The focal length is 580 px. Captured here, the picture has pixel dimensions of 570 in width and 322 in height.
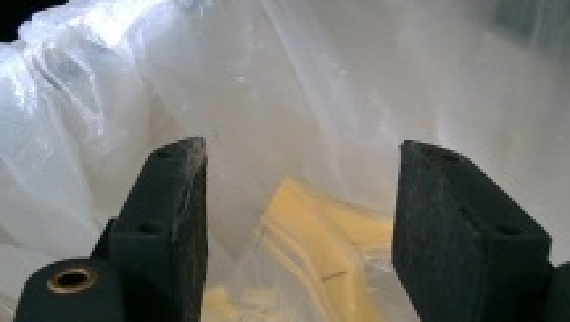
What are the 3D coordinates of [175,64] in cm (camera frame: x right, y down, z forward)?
(-3.9, -3.4, 20.3)

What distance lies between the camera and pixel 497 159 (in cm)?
21.4

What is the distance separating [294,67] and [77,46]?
0.277ft

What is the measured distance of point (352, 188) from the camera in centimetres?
26.0

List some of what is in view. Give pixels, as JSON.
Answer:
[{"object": "clear plastic wrapper", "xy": [317, 289]}]

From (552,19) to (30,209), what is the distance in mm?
173

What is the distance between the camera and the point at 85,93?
7.26 inches

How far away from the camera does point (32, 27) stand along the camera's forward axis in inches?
7.50

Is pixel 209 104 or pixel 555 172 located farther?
pixel 209 104

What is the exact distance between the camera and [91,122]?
187mm

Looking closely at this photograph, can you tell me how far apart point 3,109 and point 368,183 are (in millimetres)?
153

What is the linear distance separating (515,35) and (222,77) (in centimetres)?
10.3

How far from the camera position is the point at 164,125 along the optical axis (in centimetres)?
20.9

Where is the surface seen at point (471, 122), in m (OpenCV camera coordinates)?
(0.069, -0.014, 0.219)

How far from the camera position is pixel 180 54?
20.4 cm

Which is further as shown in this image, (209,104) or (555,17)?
(209,104)

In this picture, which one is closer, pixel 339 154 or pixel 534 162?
pixel 534 162

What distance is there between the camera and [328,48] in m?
0.23
